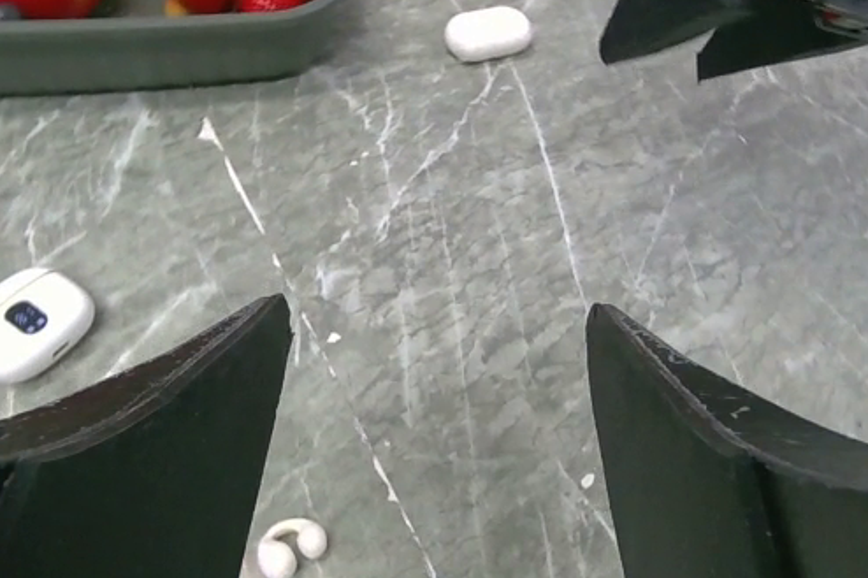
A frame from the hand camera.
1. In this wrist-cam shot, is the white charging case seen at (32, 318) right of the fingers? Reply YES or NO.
NO.
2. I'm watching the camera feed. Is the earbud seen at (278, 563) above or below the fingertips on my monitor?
In the image, the earbud seen at (278, 563) is below the fingertips.
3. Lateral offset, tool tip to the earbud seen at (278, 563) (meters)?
Close to 0.069 meters left.
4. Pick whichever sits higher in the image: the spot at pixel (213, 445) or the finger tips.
In the image, the finger tips appear higher than the spot at pixel (213, 445).
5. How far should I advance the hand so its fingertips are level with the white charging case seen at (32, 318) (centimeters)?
8.2 centimeters along the approach axis.
